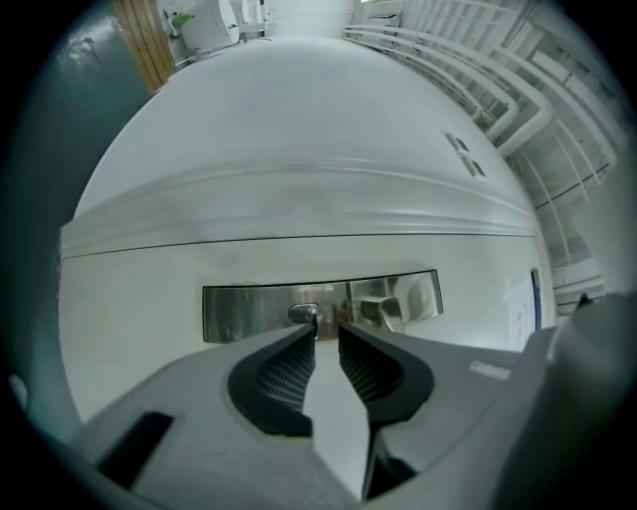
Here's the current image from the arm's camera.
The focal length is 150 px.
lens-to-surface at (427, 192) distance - 9 inches
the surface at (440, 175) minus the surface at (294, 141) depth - 2 inches
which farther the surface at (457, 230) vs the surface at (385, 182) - The surface at (457, 230)
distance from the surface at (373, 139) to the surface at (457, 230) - 10 inches
